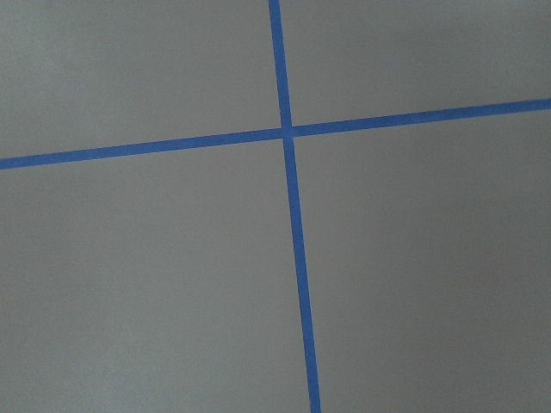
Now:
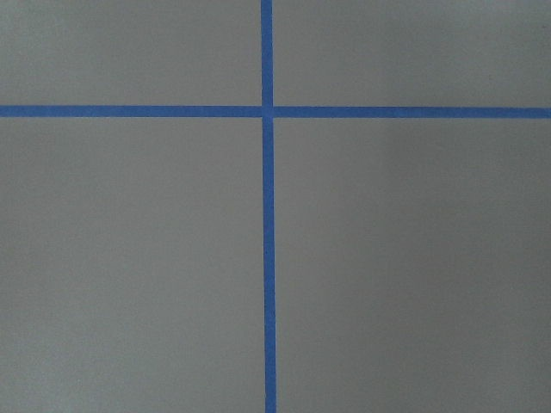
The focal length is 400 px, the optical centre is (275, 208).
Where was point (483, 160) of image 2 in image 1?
[506, 156]
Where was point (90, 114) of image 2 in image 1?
[128, 152]
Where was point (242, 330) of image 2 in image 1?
[282, 340]
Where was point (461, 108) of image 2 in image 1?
[479, 107]
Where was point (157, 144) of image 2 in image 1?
[189, 172]
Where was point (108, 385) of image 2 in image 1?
[164, 397]
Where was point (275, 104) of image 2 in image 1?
[294, 124]
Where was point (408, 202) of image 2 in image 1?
[433, 205]
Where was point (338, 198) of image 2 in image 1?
[363, 207]
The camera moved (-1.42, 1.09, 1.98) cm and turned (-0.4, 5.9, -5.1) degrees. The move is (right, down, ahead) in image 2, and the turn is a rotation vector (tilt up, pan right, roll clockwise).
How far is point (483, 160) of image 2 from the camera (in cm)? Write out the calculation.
Same point in image 1: (506, 156)
Lens distortion: small
With the camera's turn undone = (506, 156) rotated by (0.4, -5.9, 5.1) degrees = (458, 174)
Disparity in x = 458 - 483 = -25 px
Pixels from centre = 458 - 275 = 183 px
Depth = (focal length · move right - pixels from centre · move ahead) / disparity = (400 · (-1.42) - 183 · 1.98) / (-25) = (-568 - 362.34) / (-25) = -930.34 / (-25) = 37.2 cm
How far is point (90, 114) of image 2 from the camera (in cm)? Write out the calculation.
Same point in image 1: (128, 152)
Lens distortion: small
With the camera's turn undone = (128, 152) rotated by (0.4, -5.9, 5.1) degrees = (85, 131)
Disparity in y = 131 - 114 = 17 px
Pixels from centre = 131 - 208 = -77 px
Depth = (focal length · move down - pixels from centre · move ahead) / disparity = (400 · 1.09 - (-77) · 1.98) / 17 = (436 - (-152.46)) / 17 = 588.46 / 17 = 34.6 cm
